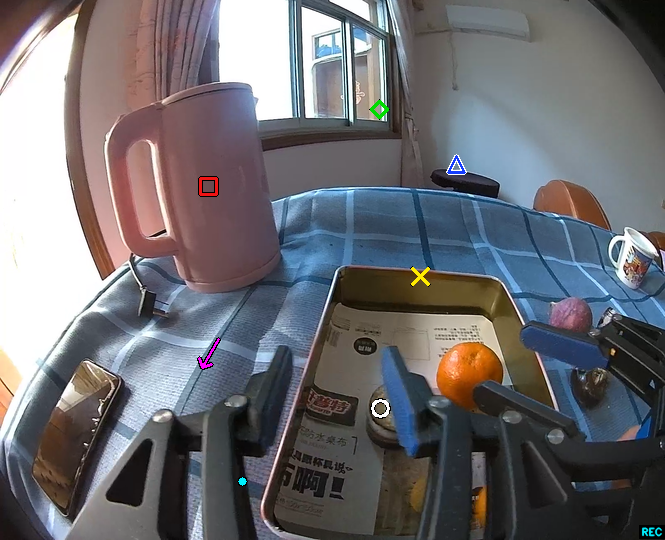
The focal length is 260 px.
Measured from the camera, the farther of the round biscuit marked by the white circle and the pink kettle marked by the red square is the pink kettle.
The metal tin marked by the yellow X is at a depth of 0.212 m.
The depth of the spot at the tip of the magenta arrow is 0.174 m.
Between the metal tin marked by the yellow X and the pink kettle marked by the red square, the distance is 0.219 m.
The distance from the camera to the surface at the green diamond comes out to 1.876 m.
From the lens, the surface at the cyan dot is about 0.048 m away.
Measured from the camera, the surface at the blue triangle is 2.149 m away.
